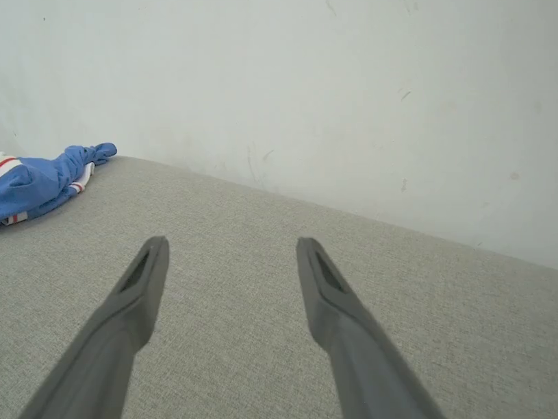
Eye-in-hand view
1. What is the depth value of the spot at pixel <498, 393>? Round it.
9 inches
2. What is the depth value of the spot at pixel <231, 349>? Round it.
9 inches
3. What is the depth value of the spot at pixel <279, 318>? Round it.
10 inches
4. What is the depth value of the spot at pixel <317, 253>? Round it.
4 inches
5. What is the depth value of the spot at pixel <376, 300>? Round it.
11 inches
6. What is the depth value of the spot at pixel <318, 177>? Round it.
23 inches
